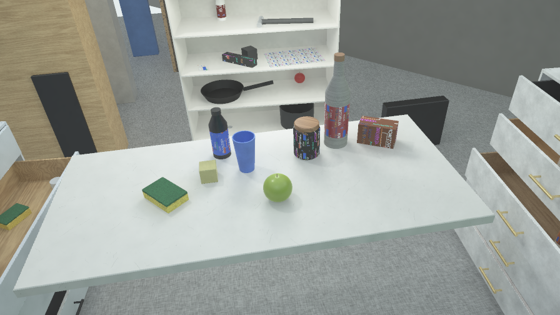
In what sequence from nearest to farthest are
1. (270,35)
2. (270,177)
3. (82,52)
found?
1. (270,177)
2. (82,52)
3. (270,35)

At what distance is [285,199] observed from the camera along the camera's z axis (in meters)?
1.089

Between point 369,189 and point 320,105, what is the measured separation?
1473 mm

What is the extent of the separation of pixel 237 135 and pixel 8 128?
0.961 metres

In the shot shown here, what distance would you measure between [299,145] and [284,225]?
11.52 inches

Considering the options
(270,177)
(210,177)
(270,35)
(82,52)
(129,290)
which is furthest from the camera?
(270,35)

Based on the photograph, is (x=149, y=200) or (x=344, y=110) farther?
(x=344, y=110)

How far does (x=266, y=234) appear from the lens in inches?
39.86

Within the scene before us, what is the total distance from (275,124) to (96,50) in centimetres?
107.0

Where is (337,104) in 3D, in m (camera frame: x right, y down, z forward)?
(0.173, -0.158, 1.215)

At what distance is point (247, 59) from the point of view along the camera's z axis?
209.7 centimetres

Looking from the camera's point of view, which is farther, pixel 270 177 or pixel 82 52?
pixel 82 52

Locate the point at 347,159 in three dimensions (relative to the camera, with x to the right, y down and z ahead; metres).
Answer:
(0.210, 0.005, 1.259)

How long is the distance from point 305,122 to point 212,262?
501 millimetres

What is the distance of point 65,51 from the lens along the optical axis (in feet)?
6.635

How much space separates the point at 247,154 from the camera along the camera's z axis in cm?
117.5

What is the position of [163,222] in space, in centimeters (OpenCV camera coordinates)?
(-30.4, 17.0, 106.2)

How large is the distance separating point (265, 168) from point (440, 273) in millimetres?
994

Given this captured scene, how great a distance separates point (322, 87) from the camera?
7.619 feet

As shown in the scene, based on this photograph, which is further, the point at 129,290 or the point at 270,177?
the point at 129,290

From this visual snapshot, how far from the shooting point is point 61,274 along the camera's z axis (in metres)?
0.938

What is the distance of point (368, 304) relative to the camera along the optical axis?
1625 millimetres

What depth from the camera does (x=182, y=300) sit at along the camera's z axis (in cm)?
167.7
